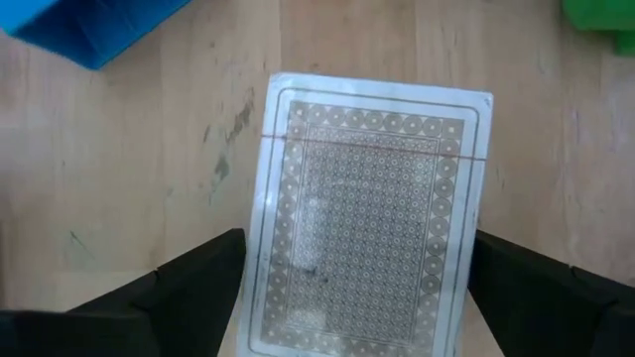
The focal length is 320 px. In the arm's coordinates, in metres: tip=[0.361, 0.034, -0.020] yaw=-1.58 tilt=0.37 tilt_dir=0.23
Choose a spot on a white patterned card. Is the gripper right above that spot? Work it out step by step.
White patterned card: pixel (369, 214)
Spot straight below the gripper: (349, 237)
Error right in the picture ≈ 0.006 m
Error up in the picture ≈ 0.009 m
Picture right, in the arm's axes = (cos(yaw), sin(yaw)) = (cos(-1.58), sin(-1.58)) = (-0.009, -1.000)
Picture up, in the arm's axes = (-sin(yaw), cos(yaw)) = (1.000, -0.009)
Move = error right * picture right + error up * picture up = 0.006 * (-0.009, -1.000) + 0.009 * (1.000, -0.009) = (0.009, -0.006) m
Target = tip + move = (0.361, 0.034) + (0.009, -0.006) = (0.370, 0.028) m
Length of the move = sqrt(0.009^2 + (-0.006)^2) = 0.011 m
Lined up (within 0.02 m)? 0.011 < 0.02, so yes
